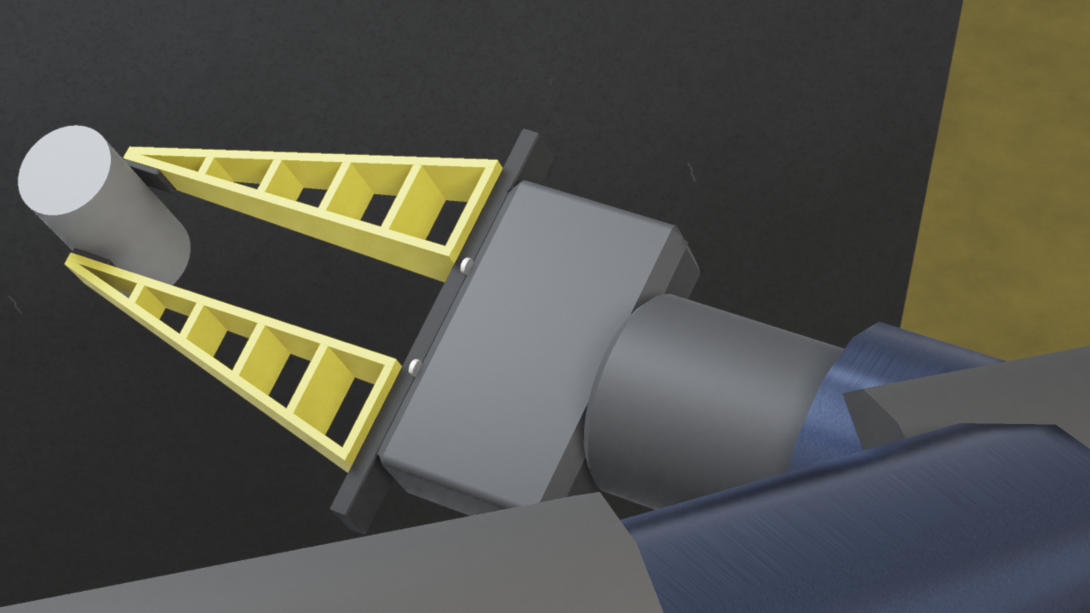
Would you say the cylinder at column 102, row 204 sits under 20 in away from the camera?

no

Report the point-to-point distance between the spot at pixel column 682, row 573 and the cylinder at column 102, row 204. Answer in inches.

13.1 in

Which of these is closer to the viewer: the spot at pixel column 682, row 573 or the spot at pixel column 830, row 350?

the spot at pixel column 682, row 573

how far apart the spot at pixel column 830, row 350 and the spot at pixel column 69, row 481
Answer in inches.

27.3 in

